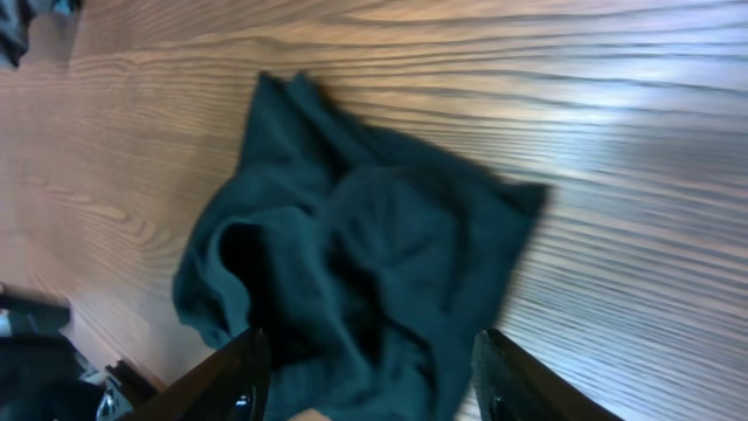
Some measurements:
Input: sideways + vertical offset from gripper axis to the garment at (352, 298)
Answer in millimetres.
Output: left: 10 millimeters, down: 47 millimeters
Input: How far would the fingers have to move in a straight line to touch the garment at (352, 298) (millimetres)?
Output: 94 millimeters
